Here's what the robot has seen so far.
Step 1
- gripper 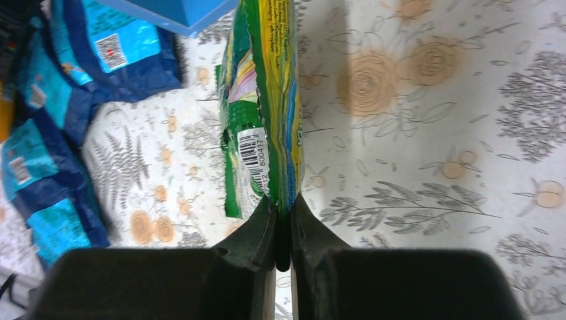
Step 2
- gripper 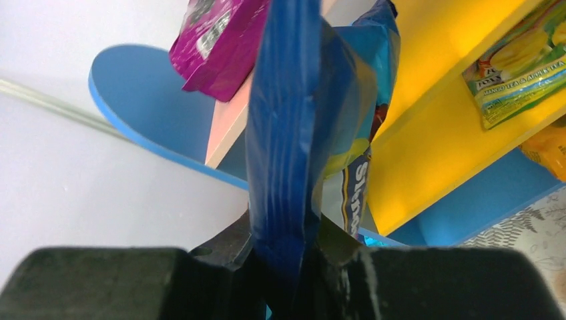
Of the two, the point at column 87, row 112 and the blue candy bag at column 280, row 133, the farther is the point at column 87, row 112.
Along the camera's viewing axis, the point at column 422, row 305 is 3.0 centimetres out.
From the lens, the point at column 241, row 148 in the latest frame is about 34.0 centimetres away.
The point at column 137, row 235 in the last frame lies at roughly 78.7 centimetres from the camera.
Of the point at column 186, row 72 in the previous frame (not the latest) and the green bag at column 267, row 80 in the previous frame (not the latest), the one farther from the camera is the point at column 186, row 72 in the previous frame (not the latest).
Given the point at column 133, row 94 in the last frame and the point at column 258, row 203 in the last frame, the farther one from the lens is the point at column 133, row 94 in the last frame.
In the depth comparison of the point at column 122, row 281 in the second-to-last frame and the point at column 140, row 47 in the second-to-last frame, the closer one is the point at column 122, row 281 in the second-to-last frame.
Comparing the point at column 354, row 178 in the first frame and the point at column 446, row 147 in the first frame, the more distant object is the point at column 354, row 178 in the first frame.
